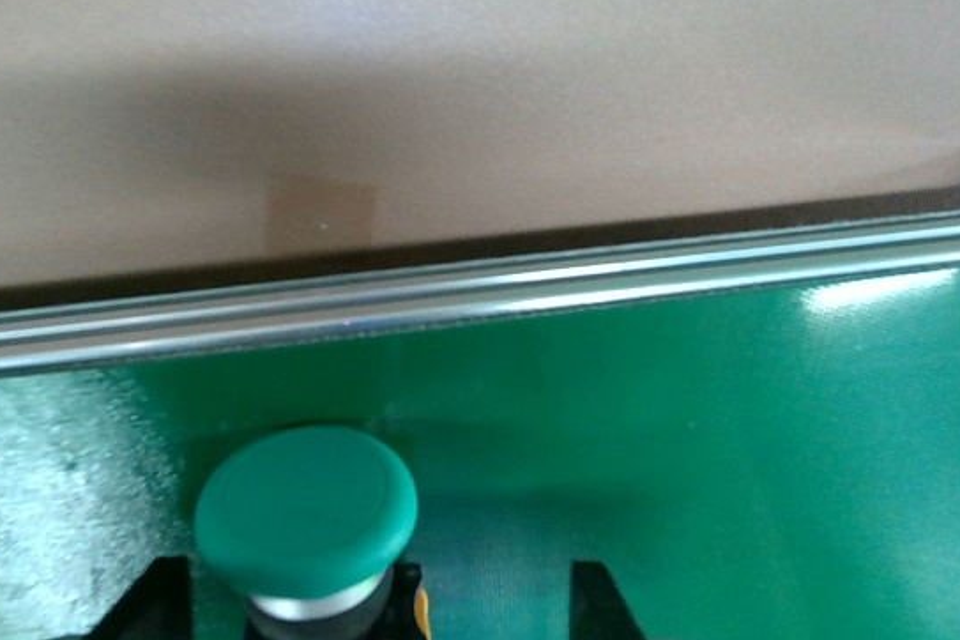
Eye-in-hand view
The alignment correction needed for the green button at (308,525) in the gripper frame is 0.012 m to the left and 0.029 m up.
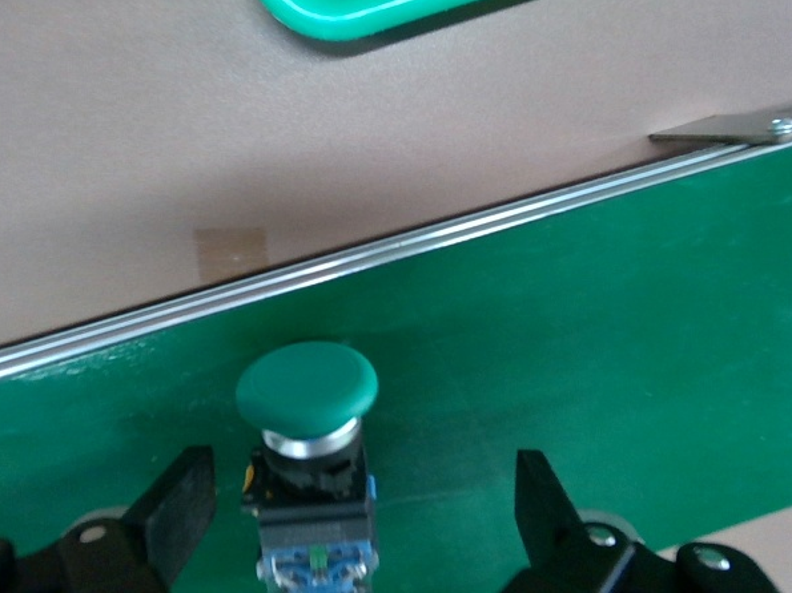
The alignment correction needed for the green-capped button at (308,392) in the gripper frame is 0.016 m to the left and 0.030 m up.
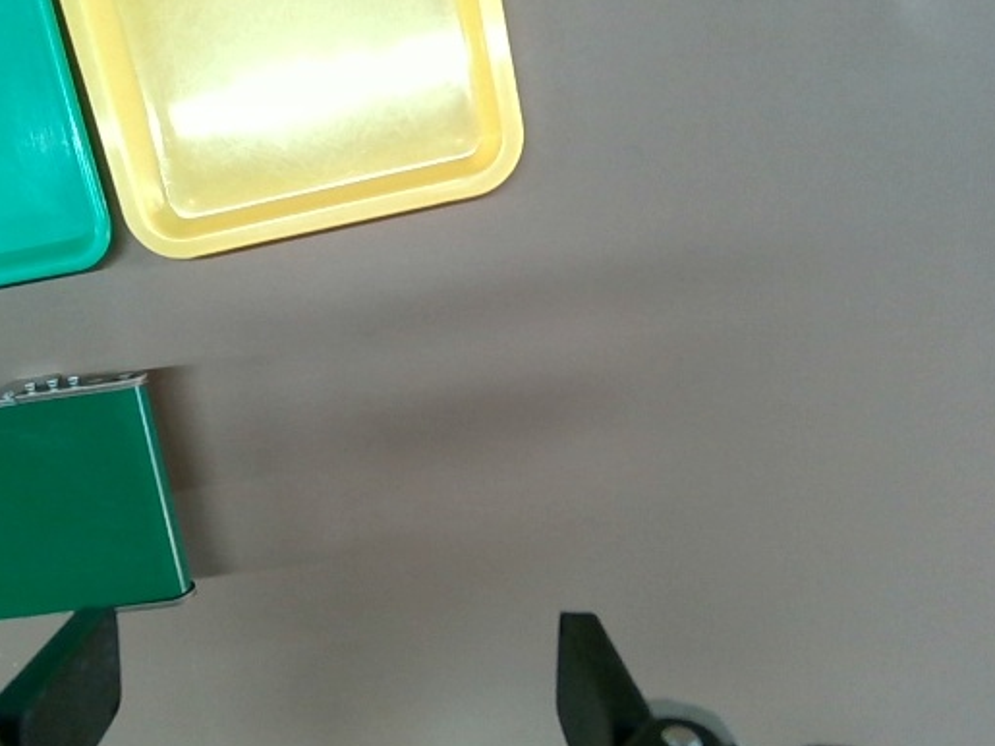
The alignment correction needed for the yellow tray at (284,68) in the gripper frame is 0.058 m to the left and 0.211 m up.
